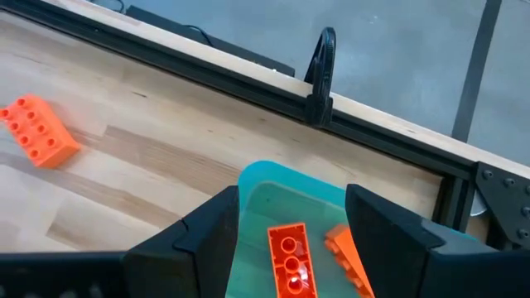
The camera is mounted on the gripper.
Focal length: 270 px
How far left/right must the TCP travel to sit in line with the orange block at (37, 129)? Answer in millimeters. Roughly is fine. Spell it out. two hundred twenty millimetres left
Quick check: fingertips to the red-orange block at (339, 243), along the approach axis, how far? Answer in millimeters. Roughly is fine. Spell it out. eighty-one millimetres
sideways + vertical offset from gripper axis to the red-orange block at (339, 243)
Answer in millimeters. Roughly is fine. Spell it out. forty-six millimetres right and ninety-two millimetres down
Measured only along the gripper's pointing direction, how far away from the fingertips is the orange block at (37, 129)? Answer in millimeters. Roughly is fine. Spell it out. one hundred thirty-three millimetres
